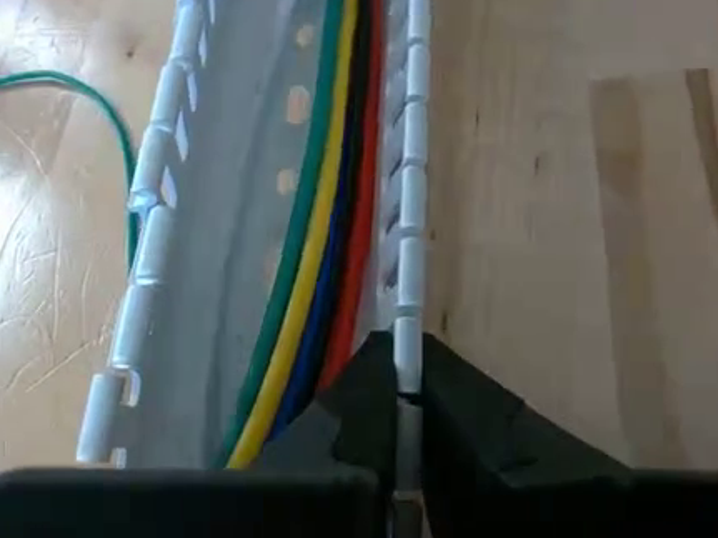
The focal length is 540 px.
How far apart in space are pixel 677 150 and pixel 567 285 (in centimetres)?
4.4

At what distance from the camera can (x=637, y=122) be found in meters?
0.139

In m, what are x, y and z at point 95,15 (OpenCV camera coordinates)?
(-0.107, -0.103, 0.215)

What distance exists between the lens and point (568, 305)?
0.420 ft

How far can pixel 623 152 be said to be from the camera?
13.7 cm

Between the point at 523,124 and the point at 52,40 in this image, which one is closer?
the point at 523,124

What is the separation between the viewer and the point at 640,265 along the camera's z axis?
127 millimetres

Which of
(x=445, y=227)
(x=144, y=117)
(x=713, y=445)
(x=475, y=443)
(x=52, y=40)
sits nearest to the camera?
(x=475, y=443)

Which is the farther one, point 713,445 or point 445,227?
point 445,227

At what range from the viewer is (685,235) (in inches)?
4.99

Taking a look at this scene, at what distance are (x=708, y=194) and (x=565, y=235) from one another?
0.034 metres

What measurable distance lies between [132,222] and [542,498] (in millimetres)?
156

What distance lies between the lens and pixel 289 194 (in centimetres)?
15.0

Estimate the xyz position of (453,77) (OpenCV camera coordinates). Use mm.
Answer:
(28, -56, 158)

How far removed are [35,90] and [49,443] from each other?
0.456 feet

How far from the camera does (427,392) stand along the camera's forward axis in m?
0.082

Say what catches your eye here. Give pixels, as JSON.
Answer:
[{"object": "cables", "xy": [319, 215]}]

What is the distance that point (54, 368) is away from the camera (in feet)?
0.526
